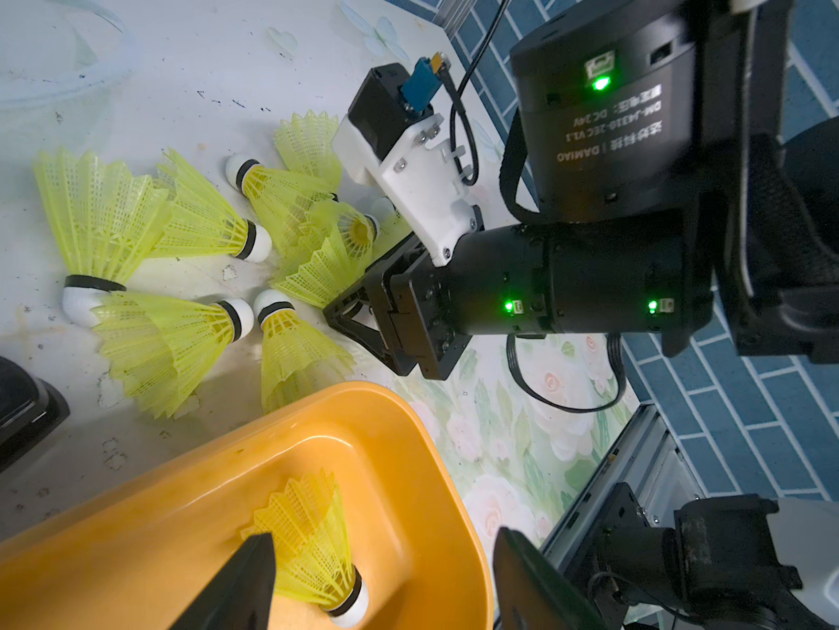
Cropping away the half of the image with the shuttlecock near (106, 208), which half would be kept, right or left?
(A) right
(B) left
A
Is it false that the shuttlecock near (106, 208) sits right of the photo's centre?
(A) yes
(B) no
A
